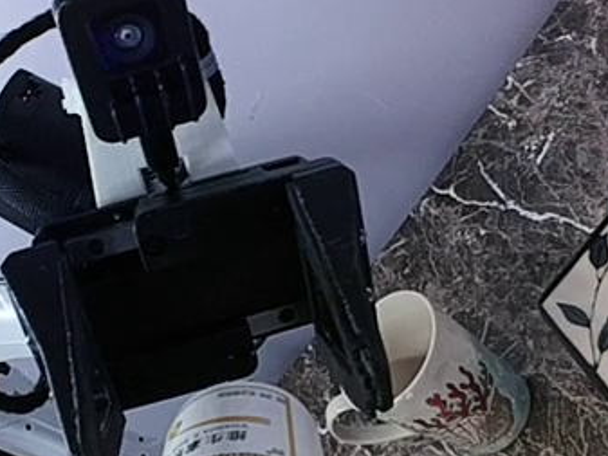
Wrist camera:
| which farther pixel (132, 244) or pixel (266, 33) | pixel (266, 33) |
| pixel (365, 60) depth value | 698 millimeters |
| pixel (177, 121) depth | 175 millimeters |
| pixel (100, 200) compared to pixel (460, 114), nearer | pixel (100, 200) |
| pixel (469, 253) camera distance | 614 millimeters |
